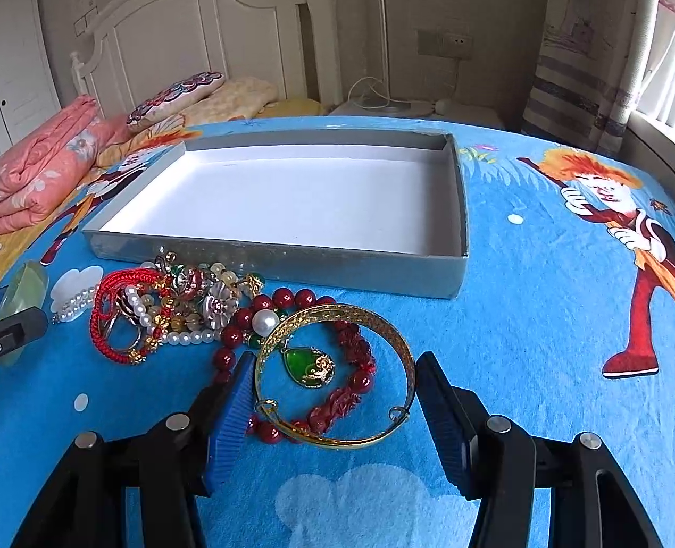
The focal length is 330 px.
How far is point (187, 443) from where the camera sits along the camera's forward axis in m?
0.065

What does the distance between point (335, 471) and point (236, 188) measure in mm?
249

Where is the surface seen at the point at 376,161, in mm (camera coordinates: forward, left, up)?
(295, -36, 105)

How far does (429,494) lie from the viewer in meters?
0.106

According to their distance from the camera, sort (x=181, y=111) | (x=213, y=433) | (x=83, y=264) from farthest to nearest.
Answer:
(x=181, y=111), (x=83, y=264), (x=213, y=433)

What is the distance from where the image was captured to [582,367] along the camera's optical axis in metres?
0.133

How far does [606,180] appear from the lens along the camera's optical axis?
0.269m

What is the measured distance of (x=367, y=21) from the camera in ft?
2.687

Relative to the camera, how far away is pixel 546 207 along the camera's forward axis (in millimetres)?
235

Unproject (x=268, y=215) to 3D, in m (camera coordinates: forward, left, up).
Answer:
(0.245, 0.052, 0.045)

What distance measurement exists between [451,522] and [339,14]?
46.87 inches

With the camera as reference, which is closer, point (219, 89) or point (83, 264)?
point (83, 264)

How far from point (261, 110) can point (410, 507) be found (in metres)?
1.105

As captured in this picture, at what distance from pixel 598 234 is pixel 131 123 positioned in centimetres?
122.1

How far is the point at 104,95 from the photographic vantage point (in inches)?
48.75

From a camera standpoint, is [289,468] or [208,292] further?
[208,292]

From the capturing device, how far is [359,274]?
17.5 centimetres

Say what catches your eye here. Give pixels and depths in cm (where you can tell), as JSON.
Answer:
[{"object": "shallow grey box", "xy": [280, 268], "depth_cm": 18.6}, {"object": "gold bangle", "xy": [387, 343]}, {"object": "green pendant", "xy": [306, 367], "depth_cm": 14.9}]
